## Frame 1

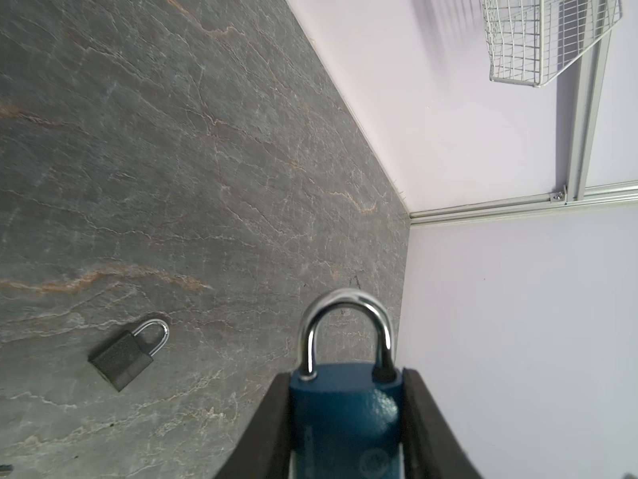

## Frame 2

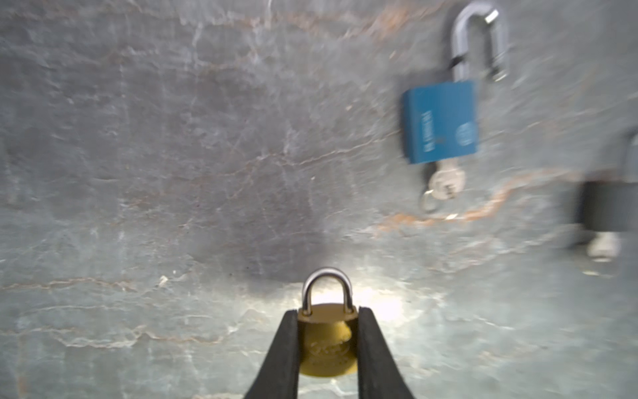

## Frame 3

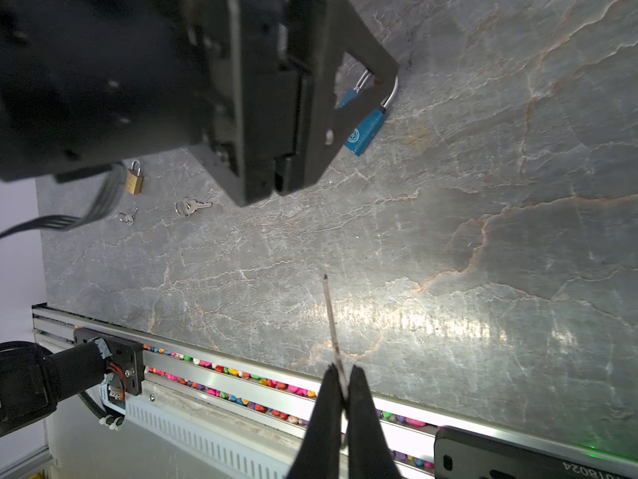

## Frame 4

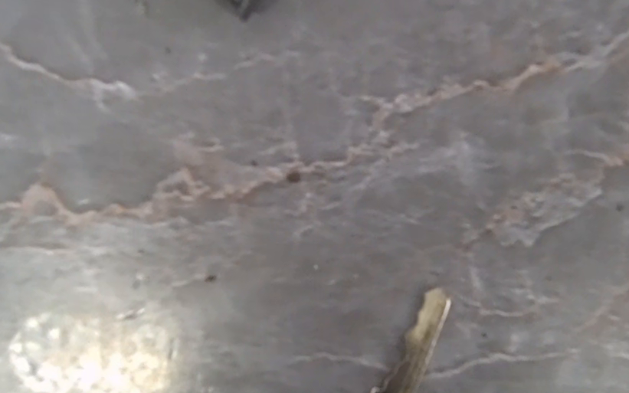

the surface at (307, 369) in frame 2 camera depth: 63 millimeters.
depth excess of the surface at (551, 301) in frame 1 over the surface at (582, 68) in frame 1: 179 millimeters.
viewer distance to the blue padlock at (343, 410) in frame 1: 76 millimeters.
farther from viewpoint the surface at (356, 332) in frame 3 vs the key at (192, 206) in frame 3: The key at (192, 206) in frame 3.
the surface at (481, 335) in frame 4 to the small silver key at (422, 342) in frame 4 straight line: 11 millimeters.
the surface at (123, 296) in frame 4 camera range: 91 millimeters.
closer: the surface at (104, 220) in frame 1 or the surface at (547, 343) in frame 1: The surface at (104, 220) in frame 1.
